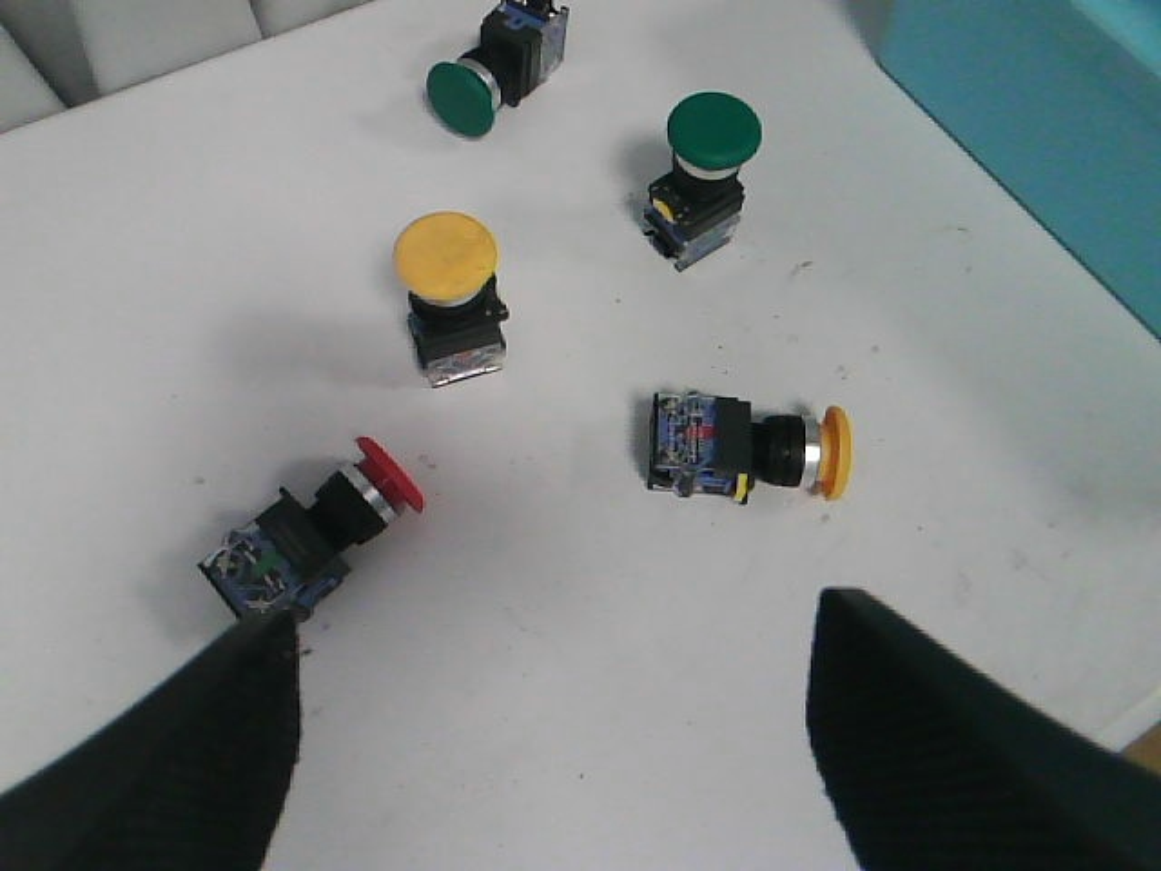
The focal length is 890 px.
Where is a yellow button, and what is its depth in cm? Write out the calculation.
Location: (445, 254)
Edges: (412, 289), (480, 221)
Size in pixels = √((480 - 412)² + (289 - 221)²) = 96 px
Physical size ≈ 3.6 cm
Distance = focal length · physical size / size in pixels = 890 · 3.6 / 96 = 33.4 cm
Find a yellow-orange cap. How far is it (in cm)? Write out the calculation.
Location: (837, 461)
Edges: (835, 407), (835, 498)
Size in pixels = 498 - 407 = 91 px
Physical size ≈ 3.5 cm
Distance = focal length · physical size / size in pixels = 890 · 3.5 / 91 = 34.2 cm
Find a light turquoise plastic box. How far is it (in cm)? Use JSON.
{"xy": [1045, 86], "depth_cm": 39.0}
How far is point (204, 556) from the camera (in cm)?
34.5
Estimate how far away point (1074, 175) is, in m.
0.401
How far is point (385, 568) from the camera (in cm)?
34.5
